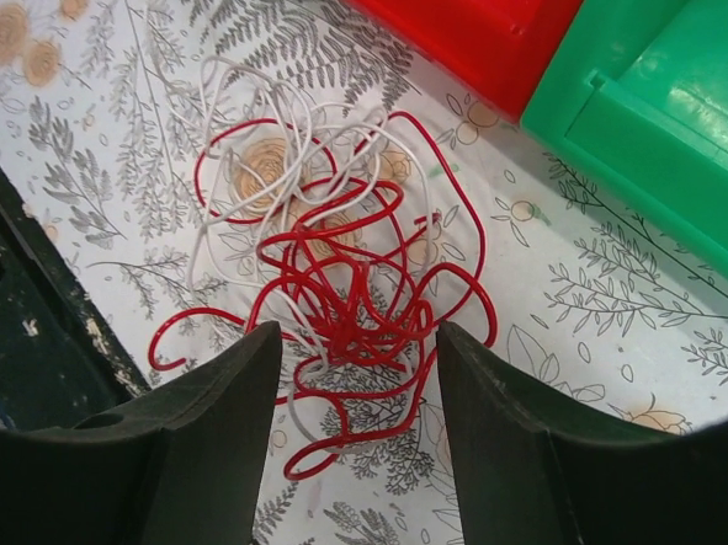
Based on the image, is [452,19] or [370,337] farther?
[370,337]

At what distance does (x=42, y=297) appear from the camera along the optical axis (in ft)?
0.90

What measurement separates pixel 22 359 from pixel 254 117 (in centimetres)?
19.1

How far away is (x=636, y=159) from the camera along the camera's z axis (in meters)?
0.14

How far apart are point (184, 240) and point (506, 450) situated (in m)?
0.20

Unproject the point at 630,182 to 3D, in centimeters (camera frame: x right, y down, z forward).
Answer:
(8.0, -2.7, 14.4)

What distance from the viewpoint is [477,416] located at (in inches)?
3.89

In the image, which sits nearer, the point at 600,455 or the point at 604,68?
the point at 600,455

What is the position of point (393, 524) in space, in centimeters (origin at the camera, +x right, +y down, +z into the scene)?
(1.2, 10.1, 19.2)

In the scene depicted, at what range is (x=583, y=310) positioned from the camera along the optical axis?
177 mm

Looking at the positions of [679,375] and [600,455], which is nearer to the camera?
[600,455]

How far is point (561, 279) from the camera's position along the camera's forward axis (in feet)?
0.59

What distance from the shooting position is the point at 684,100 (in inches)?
6.58

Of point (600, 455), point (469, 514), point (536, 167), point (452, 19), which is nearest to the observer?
point (600, 455)

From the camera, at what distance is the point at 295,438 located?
8.21 inches

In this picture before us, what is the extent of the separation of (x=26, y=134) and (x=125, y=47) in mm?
81

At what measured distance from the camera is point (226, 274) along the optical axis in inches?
8.91

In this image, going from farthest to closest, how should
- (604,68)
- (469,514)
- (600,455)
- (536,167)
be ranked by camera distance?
(536,167) > (604,68) > (469,514) > (600,455)

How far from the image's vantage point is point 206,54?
0.793 ft

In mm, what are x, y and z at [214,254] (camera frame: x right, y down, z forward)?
(-71, -9, 229)

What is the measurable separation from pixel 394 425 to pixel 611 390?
0.08 m

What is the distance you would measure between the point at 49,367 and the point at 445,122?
24.5 cm

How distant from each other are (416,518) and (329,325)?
83 millimetres
